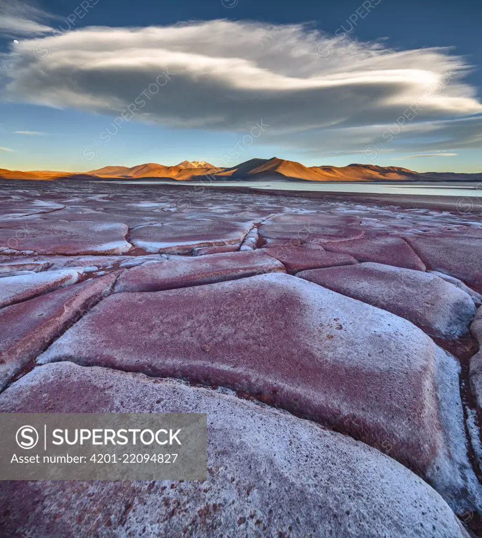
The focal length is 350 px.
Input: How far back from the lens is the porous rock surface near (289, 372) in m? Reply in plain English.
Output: It's 1.75 m away.
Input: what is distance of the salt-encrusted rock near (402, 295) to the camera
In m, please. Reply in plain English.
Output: Close to 2.66 m.
